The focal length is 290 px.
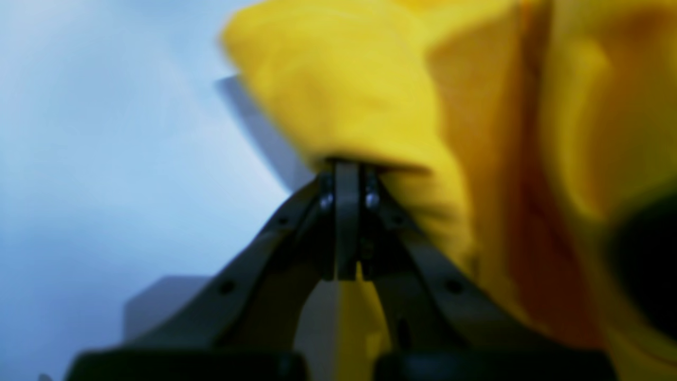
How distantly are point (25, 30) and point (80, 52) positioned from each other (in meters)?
0.020

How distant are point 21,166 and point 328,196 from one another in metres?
0.106

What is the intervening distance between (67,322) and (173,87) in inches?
3.58

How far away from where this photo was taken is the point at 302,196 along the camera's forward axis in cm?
9.6

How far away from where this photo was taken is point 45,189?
0.097 meters

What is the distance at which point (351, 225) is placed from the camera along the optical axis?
94 millimetres

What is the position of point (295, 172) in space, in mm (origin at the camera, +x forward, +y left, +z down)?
(119, 20, -9)

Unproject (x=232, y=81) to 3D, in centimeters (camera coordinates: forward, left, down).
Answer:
(11.5, 4.5, -4.5)

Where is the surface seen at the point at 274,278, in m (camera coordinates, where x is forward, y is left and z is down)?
(0.070, 0.017, 0.020)

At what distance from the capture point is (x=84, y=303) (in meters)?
0.098

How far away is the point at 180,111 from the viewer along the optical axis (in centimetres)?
11.0

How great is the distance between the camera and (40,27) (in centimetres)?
10.3

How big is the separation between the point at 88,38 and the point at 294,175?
0.301ft

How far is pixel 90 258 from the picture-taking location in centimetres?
9.9

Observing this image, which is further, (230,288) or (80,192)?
(80,192)

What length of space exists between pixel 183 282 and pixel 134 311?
0.018 m

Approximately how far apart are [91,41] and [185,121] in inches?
1.76

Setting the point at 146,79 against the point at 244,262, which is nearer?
the point at 244,262

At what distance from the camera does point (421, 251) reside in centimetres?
7.4

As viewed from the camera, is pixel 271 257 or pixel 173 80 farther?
pixel 173 80

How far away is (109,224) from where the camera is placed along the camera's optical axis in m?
0.101
